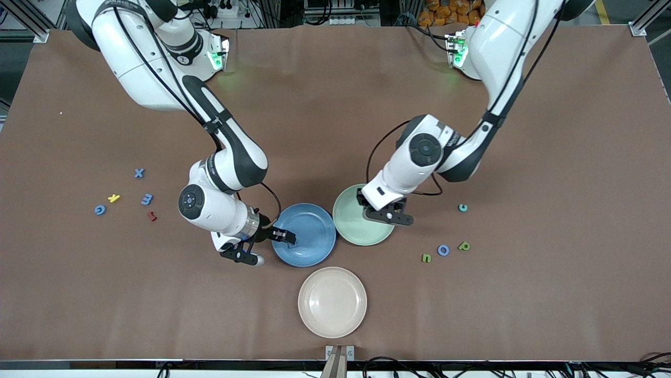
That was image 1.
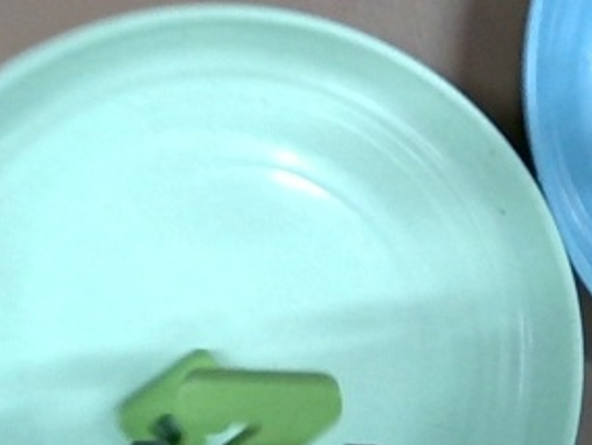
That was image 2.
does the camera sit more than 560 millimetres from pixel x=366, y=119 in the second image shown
no
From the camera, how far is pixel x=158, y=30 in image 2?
Close to 197 millimetres.
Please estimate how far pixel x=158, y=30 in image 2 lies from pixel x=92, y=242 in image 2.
~62 millimetres
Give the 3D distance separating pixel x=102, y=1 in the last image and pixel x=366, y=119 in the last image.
Roughly 82 millimetres.
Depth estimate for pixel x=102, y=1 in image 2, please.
About 227 millimetres.
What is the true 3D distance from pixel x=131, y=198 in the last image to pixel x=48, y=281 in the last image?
Somewhere around 32 millimetres.
